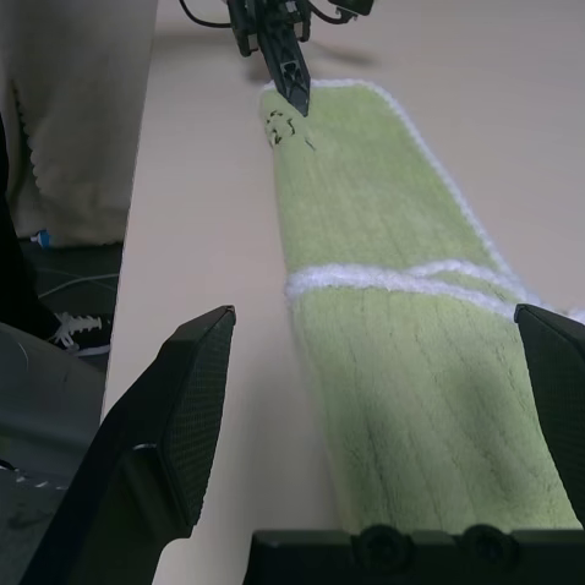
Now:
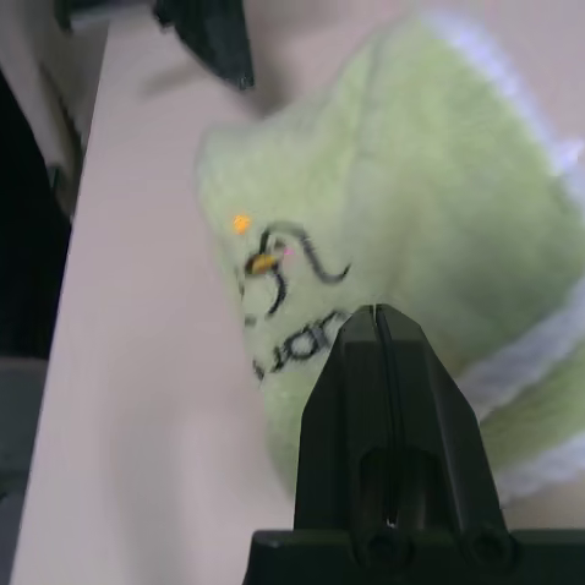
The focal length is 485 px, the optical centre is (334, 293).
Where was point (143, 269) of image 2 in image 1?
[194, 243]
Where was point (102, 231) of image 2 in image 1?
[155, 210]
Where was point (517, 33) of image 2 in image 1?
[479, 136]
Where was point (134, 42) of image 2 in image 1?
[175, 75]
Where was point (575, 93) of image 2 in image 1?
[516, 182]
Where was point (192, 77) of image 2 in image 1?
[229, 113]
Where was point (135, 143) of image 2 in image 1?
[181, 151]
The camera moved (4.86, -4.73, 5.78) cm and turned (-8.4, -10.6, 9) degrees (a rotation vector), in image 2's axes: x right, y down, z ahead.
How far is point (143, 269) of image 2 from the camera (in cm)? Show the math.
In image 1: (194, 243)
Lens distortion: small
Corrected for the turn = (194, 243) rotated by (8.4, 10.6, -9) degrees = (274, 188)
Parallax in x = 274 - 143 = 131 px
Pixels from centre = 274 - 334 = -60 px
Depth = (focal length * move right - pixels from centre * move ahead) / parallax = (485 * 4.86 - (-60) * 5.78) / 131 = (2357.1 - (-346.8)) / 131 = 2703.9 / 131 = 20.6 cm
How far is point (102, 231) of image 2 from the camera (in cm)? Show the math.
In image 1: (155, 210)
Lens distortion: small
Corrected for the turn = (155, 210) rotated by (8.4, 10.6, -9) degrees = (231, 163)
Parallax in x = 231 - 102 = 129 px
Pixels from centre = 231 - 334 = -103 px
Depth = (focal length * move right - pixels from centre * move ahead) / parallax = (485 * 4.86 - (-103) * 5.78) / 129 = (2357.1 - (-595.34)) / 129 = 2952.44 / 129 = 22.9 cm
